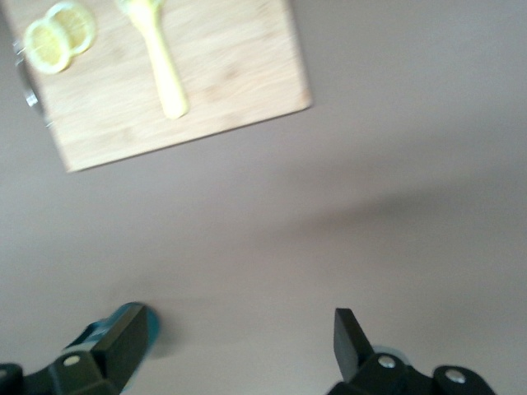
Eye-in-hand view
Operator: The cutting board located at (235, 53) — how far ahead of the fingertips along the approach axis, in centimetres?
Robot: About 24.5 cm
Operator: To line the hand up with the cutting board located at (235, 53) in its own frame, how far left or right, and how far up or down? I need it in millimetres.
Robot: 24 mm left and 209 mm up
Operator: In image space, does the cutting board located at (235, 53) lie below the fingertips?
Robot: No
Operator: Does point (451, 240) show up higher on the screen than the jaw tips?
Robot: Yes
